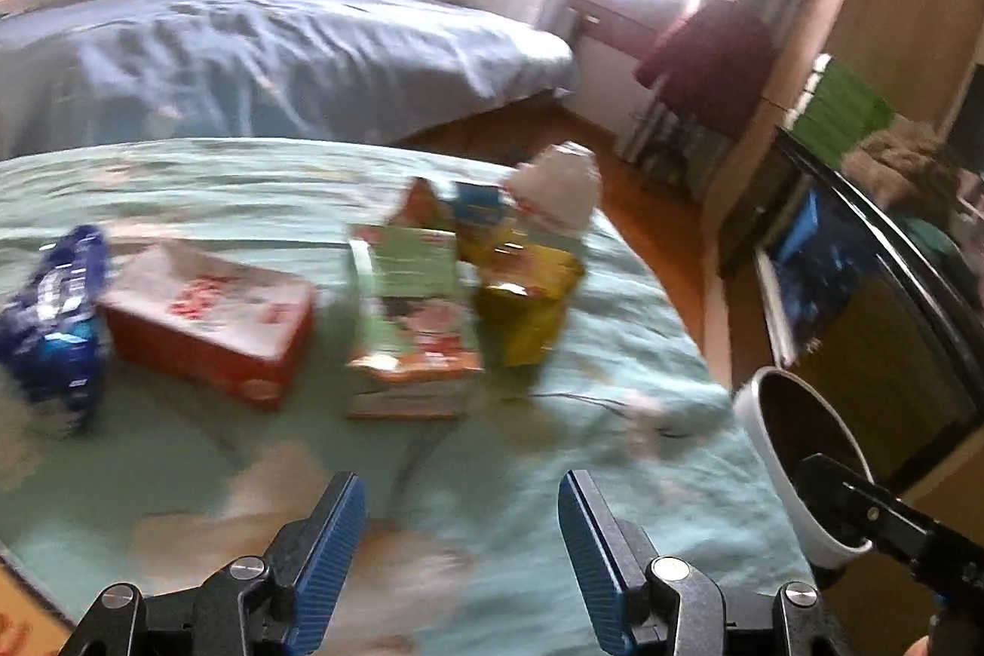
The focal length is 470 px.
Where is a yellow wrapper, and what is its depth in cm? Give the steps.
Location: (527, 286)
Opposite edges: (500, 345), (542, 246)
Span in the image = sqrt((542 - 500)**2 + (345 - 246)**2) = 108 px
True span ~ 5.2 cm
Depth = focal length * true span / span in the image = 470 * 5.2 / 108 = 22.6 cm
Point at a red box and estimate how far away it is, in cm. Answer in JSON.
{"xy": [188, 314], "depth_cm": 15.2}
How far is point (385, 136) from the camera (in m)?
0.71
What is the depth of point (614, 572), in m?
0.08
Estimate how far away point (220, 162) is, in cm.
27.3
